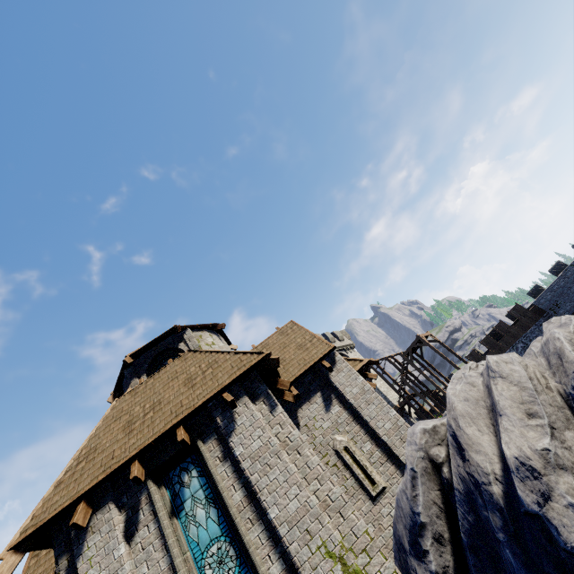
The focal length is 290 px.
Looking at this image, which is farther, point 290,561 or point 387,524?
point 387,524

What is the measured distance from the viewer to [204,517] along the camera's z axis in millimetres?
6648

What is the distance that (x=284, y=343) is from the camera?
42.8 feet

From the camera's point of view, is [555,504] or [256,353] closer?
[555,504]

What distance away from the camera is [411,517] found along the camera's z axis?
5.57 meters

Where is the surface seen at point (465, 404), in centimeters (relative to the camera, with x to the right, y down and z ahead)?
(354, 231, 567)

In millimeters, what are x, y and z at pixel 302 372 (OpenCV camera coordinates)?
(584, 3185, 10672)

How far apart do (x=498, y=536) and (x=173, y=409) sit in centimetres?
734

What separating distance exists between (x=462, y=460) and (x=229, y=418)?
5.26 meters

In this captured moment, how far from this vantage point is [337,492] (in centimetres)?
642

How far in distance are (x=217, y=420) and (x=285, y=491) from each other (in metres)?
2.37

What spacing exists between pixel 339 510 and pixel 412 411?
120 ft

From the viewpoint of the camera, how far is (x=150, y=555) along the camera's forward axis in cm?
624

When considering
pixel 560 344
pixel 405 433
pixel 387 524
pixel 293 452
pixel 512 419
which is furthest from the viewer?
pixel 405 433

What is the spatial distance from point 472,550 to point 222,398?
585 centimetres

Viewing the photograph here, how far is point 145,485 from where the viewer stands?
7059 mm

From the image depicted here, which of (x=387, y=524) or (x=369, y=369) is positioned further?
(x=369, y=369)

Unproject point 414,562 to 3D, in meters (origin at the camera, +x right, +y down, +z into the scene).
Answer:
(2.37, 5.12, 5.32)

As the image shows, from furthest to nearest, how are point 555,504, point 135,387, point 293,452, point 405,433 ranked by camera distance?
point 135,387
point 405,433
point 293,452
point 555,504

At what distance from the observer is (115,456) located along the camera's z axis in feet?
24.2

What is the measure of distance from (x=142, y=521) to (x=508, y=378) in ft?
27.4

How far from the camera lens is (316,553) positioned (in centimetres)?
571

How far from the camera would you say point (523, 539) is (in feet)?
14.0
